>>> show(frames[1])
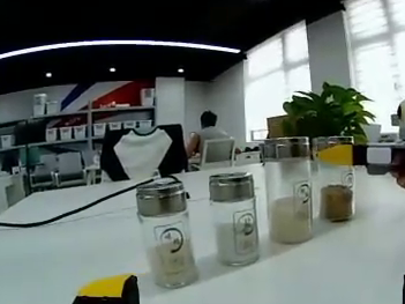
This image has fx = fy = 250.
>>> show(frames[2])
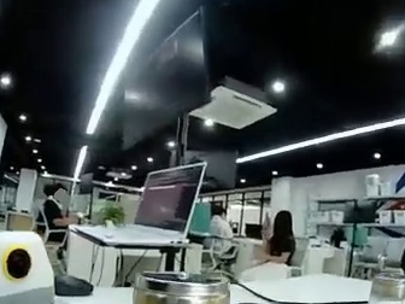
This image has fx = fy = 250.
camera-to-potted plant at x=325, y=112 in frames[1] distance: 32.5 inches
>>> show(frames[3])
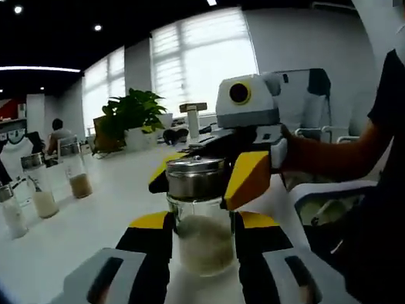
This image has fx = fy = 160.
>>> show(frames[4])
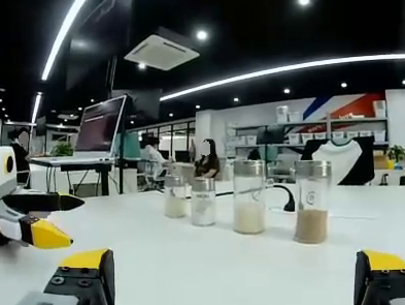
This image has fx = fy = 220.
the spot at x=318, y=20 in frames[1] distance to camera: 102.8 inches
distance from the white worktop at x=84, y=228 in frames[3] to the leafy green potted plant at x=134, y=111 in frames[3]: 28.8 inches
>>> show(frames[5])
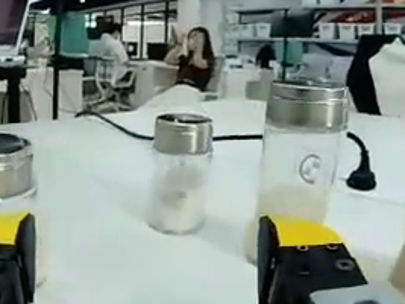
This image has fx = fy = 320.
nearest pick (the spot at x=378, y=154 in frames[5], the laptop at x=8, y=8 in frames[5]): The spot at x=378, y=154 in frames[5]
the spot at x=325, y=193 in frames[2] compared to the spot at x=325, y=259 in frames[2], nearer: The spot at x=325, y=259 in frames[2]
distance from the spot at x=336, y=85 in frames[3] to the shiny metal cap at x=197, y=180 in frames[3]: 104.4 inches
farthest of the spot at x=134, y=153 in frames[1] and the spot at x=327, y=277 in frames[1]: The spot at x=134, y=153 in frames[1]
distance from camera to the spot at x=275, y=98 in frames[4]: 218.7 inches
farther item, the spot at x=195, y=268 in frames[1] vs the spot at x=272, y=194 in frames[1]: The spot at x=272, y=194 in frames[1]
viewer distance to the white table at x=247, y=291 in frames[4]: 6.6 inches
